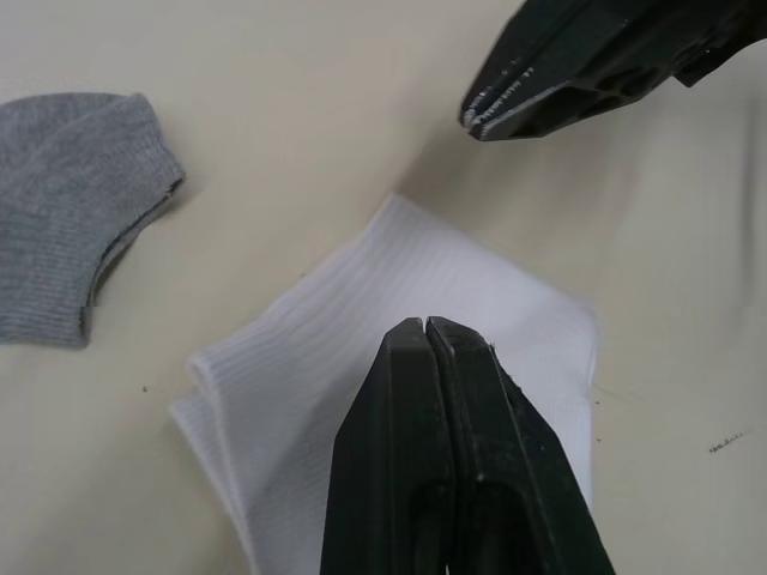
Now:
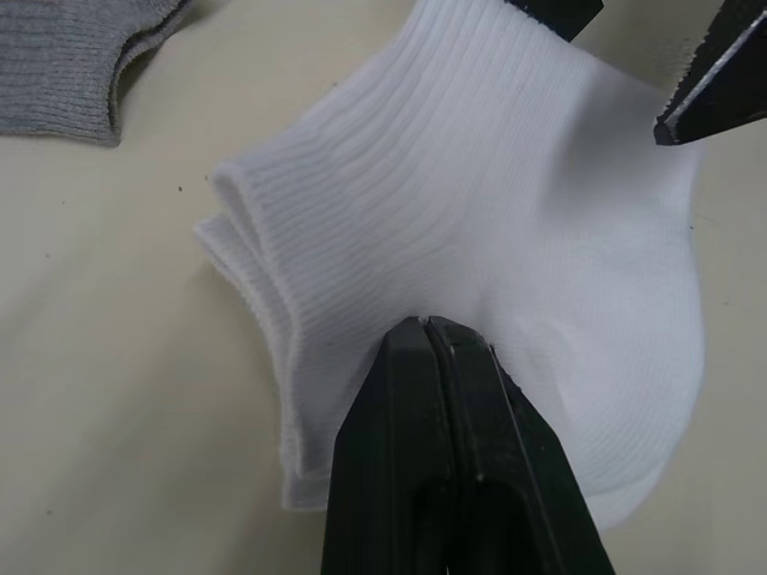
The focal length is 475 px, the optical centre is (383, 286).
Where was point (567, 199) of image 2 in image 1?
hidden
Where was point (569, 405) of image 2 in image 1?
out of view
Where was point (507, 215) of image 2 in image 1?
hidden
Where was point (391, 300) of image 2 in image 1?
hidden
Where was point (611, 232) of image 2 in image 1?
hidden
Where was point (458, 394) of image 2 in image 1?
on the gripper
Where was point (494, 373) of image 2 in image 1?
on the gripper
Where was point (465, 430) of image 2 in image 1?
on the gripper
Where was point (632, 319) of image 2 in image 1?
hidden
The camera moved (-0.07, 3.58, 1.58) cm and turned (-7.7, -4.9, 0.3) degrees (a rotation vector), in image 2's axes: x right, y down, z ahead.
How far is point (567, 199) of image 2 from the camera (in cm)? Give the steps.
Same point in image 1: hidden, so can't triangulate
Depth by eye ~ 11.1 cm
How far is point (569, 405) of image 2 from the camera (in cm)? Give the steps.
Same point in image 1: out of view, so can't triangulate
Depth by eye ~ 9.7 cm
